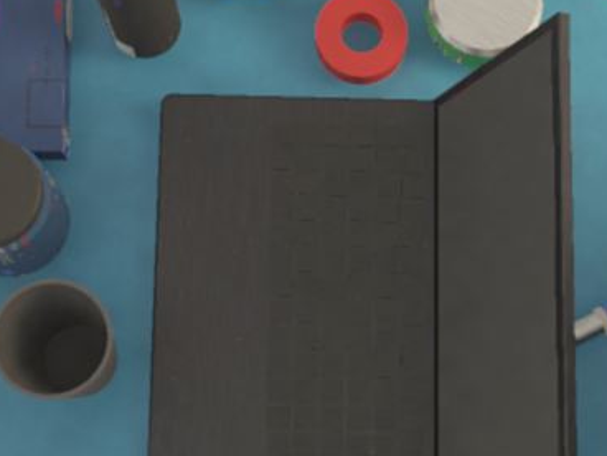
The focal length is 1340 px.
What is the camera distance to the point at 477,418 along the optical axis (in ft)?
2.89

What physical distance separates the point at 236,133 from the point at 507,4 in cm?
22.1

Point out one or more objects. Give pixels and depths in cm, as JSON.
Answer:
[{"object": "laptop", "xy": [368, 299], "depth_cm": 96.8}]

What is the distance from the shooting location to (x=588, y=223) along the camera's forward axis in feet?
3.25

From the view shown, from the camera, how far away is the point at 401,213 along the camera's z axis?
3.223 ft

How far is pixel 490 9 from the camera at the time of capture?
99.3cm

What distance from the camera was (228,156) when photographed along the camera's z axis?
0.99 m

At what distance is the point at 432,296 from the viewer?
968mm

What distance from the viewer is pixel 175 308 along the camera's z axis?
3.175 ft

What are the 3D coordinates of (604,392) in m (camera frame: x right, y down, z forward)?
(0.220, 0.120, 0.964)

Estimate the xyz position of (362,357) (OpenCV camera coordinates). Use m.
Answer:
(0.042, 0.093, 0.958)

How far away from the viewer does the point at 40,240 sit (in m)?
0.93
